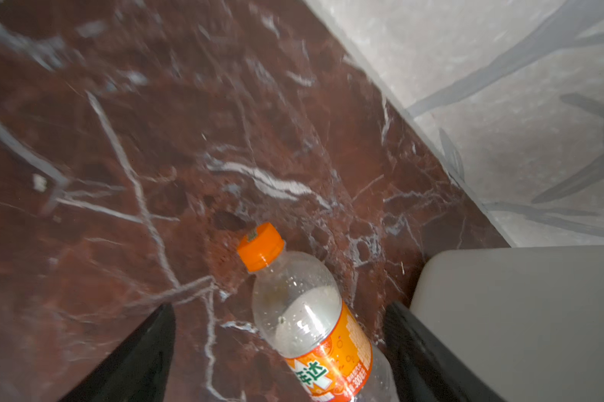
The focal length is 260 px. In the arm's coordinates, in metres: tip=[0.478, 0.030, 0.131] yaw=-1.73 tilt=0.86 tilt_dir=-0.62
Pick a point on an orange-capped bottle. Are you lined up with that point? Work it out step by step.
Orange-capped bottle: pixel (311, 325)
Spot straight below the gripper: (206, 286)
Error right in the picture ≈ 0.055 m
Error up in the picture ≈ -0.020 m
Picture right, in the arm's axes = (cos(yaw), sin(yaw)) = (cos(-1.73), sin(-1.73)) = (-0.159, -0.987)
Picture up, in the arm's axes = (-sin(yaw), cos(yaw)) = (0.987, -0.159)
Move = error right * picture right + error up * picture up = 0.055 * (-0.159, -0.987) + (-0.020) * (0.987, -0.159) = (-0.028, -0.051) m
Target = tip + move = (0.478, 0.030) + (-0.028, -0.051) = (0.450, -0.021) m
Length of the move = sqrt((-0.028)^2 + (-0.051)^2) = 0.058 m
Lined up (within 0.02 m)? 0.058 >= 0.02, so no
